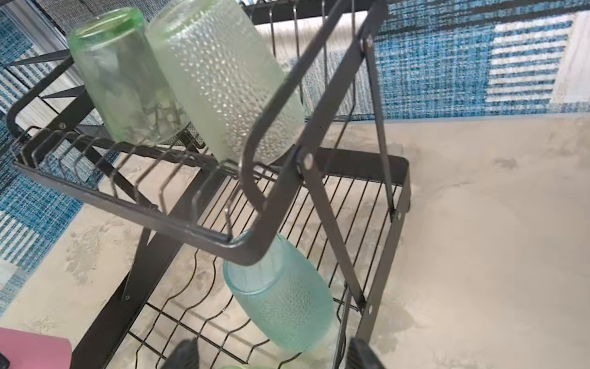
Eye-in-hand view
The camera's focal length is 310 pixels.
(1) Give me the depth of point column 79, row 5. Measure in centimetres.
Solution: Somewhere near 53.7 cm.
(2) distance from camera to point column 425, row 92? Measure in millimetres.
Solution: 470 mm from the camera.
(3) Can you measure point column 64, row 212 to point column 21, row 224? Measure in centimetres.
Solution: Straight line: 8.3 cm.
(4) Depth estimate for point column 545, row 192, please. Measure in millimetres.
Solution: It's about 356 mm away.
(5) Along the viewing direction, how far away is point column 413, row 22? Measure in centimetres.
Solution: About 40.6 cm.
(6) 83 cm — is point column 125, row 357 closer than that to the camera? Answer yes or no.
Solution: yes
